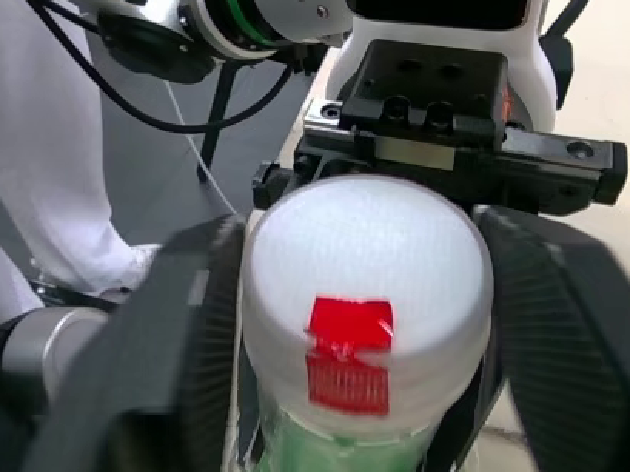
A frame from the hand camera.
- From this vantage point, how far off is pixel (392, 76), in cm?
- Close to 13.8cm.
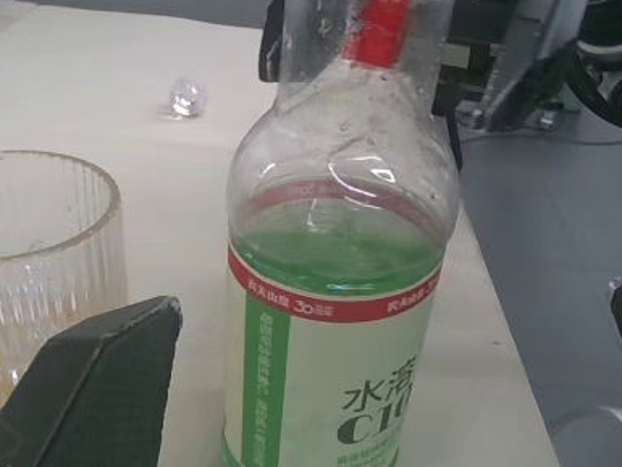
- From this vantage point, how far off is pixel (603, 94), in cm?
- Close to 36.1cm.
